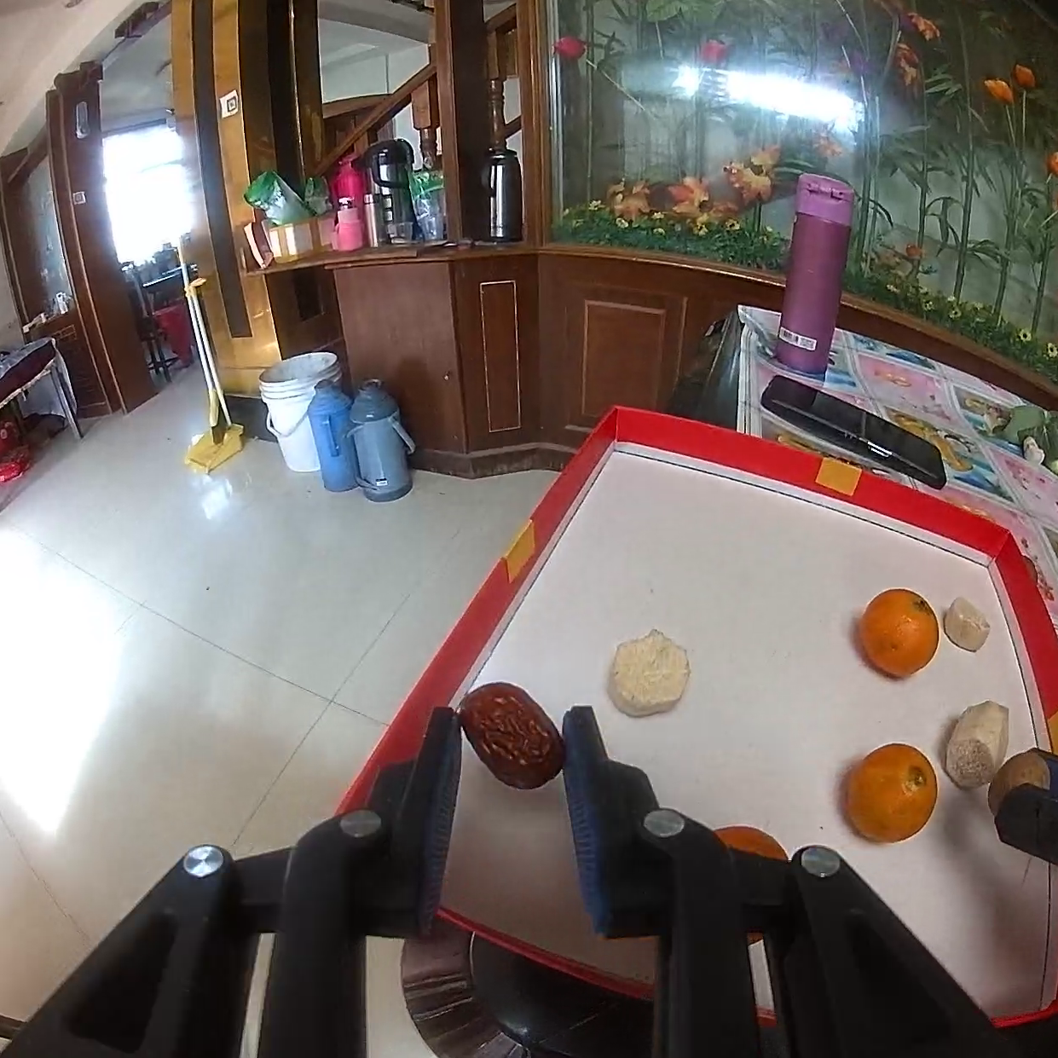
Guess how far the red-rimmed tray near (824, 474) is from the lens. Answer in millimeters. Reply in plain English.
The camera sees the red-rimmed tray near (824, 474) at a depth of 246 millimeters.

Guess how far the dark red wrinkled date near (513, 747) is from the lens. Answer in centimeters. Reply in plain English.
In this image, the depth of the dark red wrinkled date near (513, 747) is roughly 11.5 centimeters.

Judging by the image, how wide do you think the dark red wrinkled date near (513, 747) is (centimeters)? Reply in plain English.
The true width of the dark red wrinkled date near (513, 747) is 1.9 centimeters.

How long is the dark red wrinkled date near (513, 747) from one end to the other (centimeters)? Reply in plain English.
Tip to tip, the dark red wrinkled date near (513, 747) measures about 2.8 centimeters.

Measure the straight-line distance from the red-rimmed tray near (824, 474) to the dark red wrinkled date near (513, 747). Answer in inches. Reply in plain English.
The real-world distance between the red-rimmed tray near (824, 474) and the dark red wrinkled date near (513, 747) is approximately 9.4 inches.

